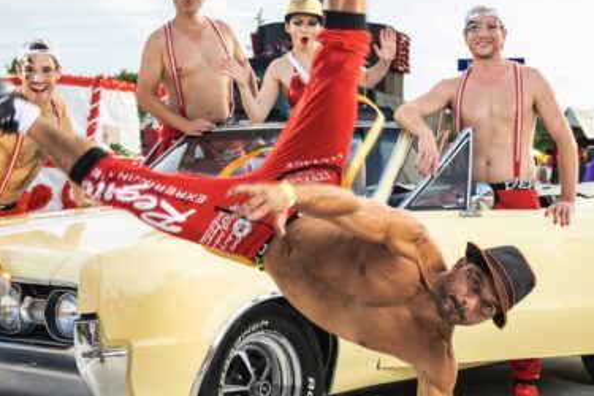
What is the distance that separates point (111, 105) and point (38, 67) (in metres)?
5.72

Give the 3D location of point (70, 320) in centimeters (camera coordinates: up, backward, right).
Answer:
(-48, -475, -89)

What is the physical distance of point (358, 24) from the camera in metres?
4.26

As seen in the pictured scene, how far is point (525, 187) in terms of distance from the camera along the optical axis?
6.34m

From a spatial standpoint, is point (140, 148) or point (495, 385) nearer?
point (495, 385)

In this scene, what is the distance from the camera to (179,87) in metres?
6.75

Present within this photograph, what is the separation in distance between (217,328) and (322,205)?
1500mm

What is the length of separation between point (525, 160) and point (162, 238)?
226cm

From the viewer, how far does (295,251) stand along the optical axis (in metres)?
4.05

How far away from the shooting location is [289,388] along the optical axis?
523cm

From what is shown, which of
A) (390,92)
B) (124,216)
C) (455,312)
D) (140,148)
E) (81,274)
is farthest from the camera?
(390,92)

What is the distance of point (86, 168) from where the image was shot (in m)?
4.17

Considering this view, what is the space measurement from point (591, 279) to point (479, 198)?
0.93 meters

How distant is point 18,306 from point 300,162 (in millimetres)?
1439

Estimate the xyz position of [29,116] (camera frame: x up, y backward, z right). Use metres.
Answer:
(0.30, -4.38, -0.97)

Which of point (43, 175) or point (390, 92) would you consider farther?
point (390, 92)

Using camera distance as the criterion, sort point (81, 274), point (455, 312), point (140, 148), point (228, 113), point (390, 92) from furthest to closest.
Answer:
point (390, 92) > point (140, 148) > point (228, 113) > point (81, 274) > point (455, 312)

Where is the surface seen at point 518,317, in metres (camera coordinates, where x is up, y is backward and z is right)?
(-0.60, -6.11, 1.10)

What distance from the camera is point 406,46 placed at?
32.8 meters

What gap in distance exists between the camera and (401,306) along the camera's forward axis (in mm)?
4000

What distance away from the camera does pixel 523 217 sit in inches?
246

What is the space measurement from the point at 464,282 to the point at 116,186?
1.20m

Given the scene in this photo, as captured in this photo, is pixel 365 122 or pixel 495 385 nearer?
pixel 365 122
